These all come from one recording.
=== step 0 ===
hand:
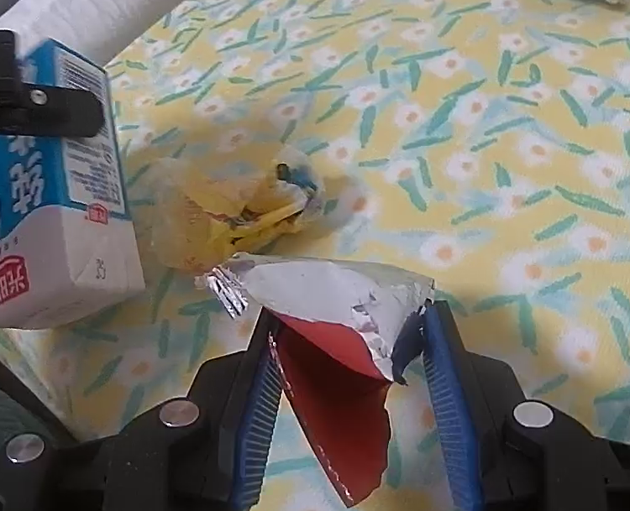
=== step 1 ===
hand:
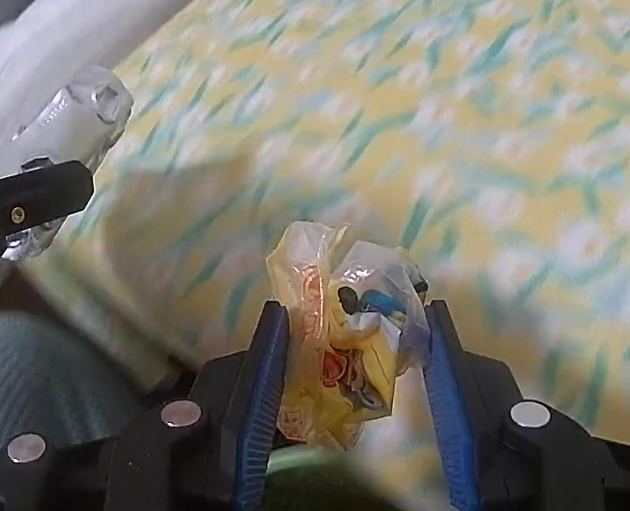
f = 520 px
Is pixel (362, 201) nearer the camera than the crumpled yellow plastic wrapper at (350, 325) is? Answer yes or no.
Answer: no
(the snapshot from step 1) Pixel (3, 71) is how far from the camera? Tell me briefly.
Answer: Around 32.5cm.
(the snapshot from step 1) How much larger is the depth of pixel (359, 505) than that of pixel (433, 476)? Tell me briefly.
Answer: Roughly 37.1cm.
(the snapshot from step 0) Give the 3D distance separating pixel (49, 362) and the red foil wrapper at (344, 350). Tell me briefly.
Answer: My estimate is 16.5cm.
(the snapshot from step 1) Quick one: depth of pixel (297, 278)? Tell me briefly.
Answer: Roughly 12.3cm.
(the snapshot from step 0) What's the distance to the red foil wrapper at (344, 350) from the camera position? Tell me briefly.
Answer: I'd estimate 10.3cm.
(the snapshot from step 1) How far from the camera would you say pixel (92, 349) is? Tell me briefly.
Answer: Estimated at 37.1cm.
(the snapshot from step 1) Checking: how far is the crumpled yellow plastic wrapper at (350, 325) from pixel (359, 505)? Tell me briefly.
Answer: Close to 48.9cm.
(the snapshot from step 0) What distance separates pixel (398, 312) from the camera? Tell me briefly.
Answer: I'd estimate 10.9cm.
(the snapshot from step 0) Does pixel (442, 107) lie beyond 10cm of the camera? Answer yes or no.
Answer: yes
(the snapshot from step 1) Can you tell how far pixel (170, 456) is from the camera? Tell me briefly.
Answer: 7.1cm from the camera.
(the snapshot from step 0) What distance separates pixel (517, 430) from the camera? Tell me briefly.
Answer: About 7.1cm from the camera.
